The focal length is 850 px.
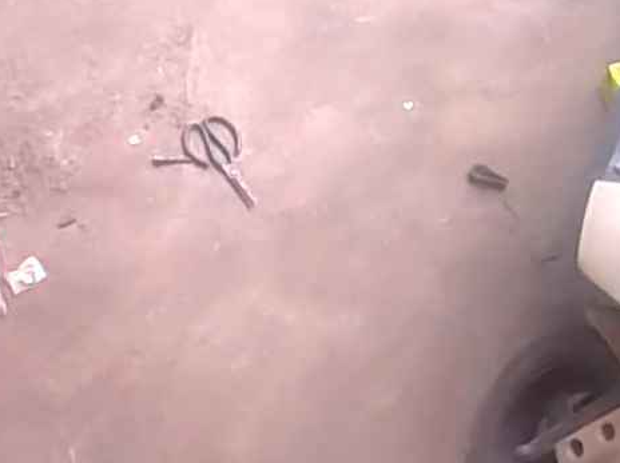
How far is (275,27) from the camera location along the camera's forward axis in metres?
1.656

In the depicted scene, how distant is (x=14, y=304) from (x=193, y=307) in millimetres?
288

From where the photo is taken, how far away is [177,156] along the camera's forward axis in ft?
4.947

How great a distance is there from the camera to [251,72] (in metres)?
1.609

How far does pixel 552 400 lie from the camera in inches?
50.99

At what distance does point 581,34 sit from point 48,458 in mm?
1272

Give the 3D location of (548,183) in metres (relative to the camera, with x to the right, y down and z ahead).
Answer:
(0.436, -0.089, 1.582)

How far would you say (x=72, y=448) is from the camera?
4.235 ft

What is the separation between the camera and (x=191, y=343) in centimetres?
137.3

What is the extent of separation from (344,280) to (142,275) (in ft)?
1.108

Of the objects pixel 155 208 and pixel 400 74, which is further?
pixel 400 74

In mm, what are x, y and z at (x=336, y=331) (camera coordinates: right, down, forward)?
(42, 164, 1414)

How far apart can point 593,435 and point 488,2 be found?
0.977m

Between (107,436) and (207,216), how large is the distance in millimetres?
399

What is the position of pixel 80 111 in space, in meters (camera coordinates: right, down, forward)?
(-0.418, -0.219, 1.527)

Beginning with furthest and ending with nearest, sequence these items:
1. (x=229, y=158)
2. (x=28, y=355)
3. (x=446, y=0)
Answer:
(x=446, y=0) → (x=229, y=158) → (x=28, y=355)

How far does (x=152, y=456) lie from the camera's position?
1298mm

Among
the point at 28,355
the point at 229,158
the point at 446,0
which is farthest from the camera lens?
the point at 446,0

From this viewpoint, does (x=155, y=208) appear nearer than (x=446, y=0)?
Yes

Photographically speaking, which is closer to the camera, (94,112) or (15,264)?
(15,264)

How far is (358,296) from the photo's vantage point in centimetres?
144.1

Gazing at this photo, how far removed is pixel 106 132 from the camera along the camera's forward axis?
1.518 metres

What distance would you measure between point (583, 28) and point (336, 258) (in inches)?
28.76
